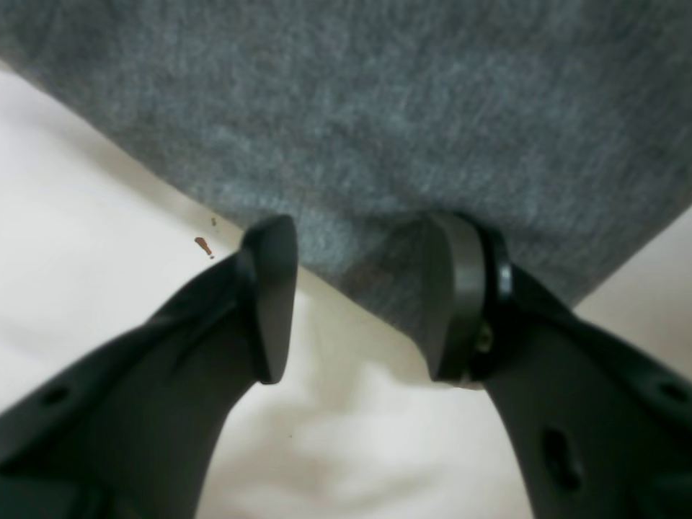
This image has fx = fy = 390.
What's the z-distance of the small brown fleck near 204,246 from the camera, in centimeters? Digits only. 16.3
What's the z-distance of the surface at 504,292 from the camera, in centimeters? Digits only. 8.0
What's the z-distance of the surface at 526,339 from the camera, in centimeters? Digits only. 7.6
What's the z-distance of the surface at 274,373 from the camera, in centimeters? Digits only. 9.8
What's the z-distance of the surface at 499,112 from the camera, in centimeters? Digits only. 11.1
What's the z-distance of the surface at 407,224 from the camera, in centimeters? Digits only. 12.7
